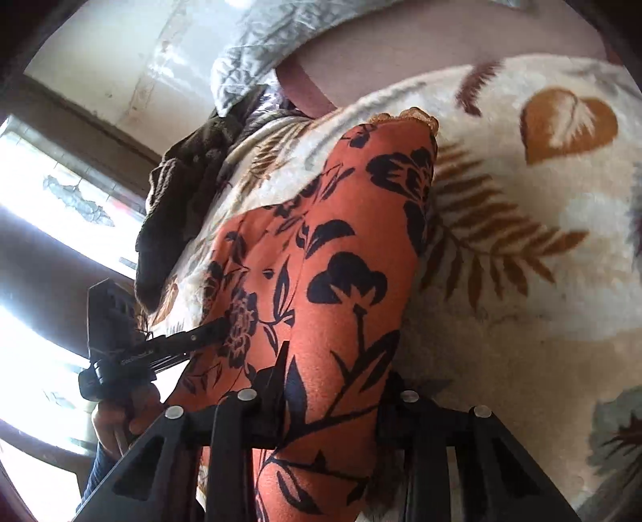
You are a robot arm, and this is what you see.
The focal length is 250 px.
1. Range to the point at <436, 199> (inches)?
~6.5 inches
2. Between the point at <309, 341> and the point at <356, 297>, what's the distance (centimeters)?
~2.2 centimeters
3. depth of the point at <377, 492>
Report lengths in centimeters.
~10.0 centimeters
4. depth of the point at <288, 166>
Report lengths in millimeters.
~358 millimeters
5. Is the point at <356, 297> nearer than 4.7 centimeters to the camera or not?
no
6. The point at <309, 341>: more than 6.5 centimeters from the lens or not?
yes
